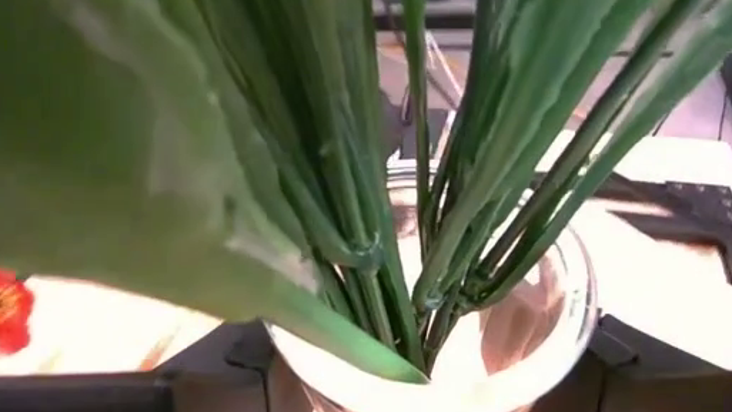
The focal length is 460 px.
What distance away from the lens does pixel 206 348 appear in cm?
6.5

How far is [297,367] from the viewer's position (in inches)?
2.77

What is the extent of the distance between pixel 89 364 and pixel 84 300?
93 mm

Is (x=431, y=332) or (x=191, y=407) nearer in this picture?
(x=191, y=407)

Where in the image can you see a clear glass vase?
[557,327]

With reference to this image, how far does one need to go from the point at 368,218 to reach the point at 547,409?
43mm

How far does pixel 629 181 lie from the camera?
0.534m

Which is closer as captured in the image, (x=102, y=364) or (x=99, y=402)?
(x=99, y=402)

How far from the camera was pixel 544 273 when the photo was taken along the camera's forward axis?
83mm

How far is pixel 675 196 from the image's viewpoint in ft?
1.658

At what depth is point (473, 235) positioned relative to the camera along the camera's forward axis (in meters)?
0.075

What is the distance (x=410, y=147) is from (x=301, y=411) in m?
0.417

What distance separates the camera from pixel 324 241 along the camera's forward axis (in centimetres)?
6.6

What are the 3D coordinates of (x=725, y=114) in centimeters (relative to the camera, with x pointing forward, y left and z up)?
(211.1, -166.5, 42.3)

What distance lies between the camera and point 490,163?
65 mm

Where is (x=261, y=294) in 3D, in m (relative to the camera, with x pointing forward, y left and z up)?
(0.057, 0.013, -0.011)

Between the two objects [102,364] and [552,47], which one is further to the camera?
[102,364]
